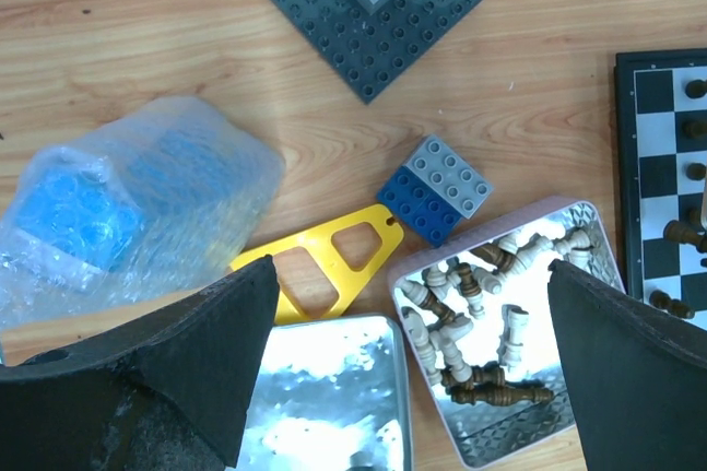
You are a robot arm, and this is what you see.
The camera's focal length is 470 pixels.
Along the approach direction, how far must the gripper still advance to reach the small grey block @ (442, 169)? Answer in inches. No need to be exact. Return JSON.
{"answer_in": 7}
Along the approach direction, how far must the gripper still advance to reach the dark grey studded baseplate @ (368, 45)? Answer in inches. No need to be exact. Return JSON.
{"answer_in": 10}
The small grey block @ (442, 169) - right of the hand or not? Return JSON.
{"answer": true}
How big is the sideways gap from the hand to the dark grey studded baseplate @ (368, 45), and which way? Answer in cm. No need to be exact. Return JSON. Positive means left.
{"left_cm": 4}
